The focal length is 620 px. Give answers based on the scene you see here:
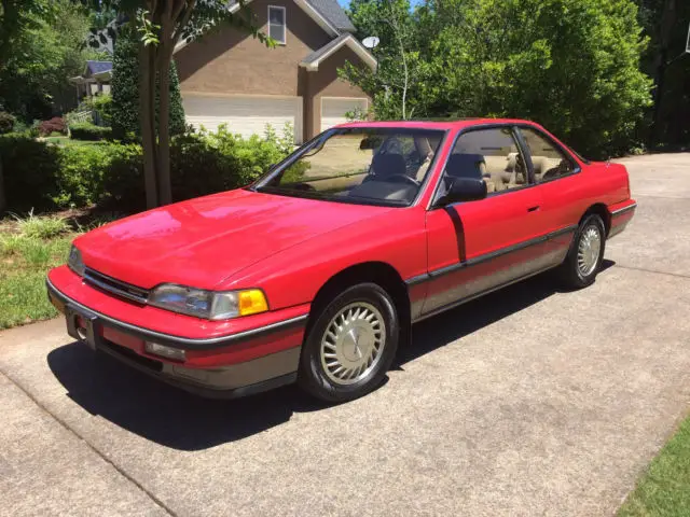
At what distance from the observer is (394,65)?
1223 cm

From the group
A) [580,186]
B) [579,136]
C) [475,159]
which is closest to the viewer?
[475,159]

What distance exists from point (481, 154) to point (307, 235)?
1.79 meters

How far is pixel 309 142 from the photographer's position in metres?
4.96

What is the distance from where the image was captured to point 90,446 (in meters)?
3.14

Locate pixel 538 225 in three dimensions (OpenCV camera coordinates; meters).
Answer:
(1.52, -0.26, 4.83)

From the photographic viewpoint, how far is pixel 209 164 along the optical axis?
8594mm

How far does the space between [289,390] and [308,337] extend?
63 cm

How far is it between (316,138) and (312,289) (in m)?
2.11

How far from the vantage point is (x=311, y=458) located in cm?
305

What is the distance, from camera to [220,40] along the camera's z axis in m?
21.0

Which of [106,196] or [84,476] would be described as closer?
[84,476]

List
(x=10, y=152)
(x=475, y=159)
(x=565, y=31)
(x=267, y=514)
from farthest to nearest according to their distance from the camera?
1. (x=565, y=31)
2. (x=10, y=152)
3. (x=475, y=159)
4. (x=267, y=514)

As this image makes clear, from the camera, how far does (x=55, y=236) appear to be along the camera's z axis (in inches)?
284

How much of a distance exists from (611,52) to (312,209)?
15013mm

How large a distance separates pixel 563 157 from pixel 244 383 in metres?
3.73

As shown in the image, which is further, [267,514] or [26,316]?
[26,316]

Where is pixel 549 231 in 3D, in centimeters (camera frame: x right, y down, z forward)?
(165, -22, 496)

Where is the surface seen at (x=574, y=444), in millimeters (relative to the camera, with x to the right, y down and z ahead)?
(1173, 953, 3152)

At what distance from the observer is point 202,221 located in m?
3.85

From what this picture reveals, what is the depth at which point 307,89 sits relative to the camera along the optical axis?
77.2 feet

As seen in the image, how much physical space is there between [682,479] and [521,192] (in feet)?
8.02

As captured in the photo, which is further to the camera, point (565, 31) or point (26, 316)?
point (565, 31)
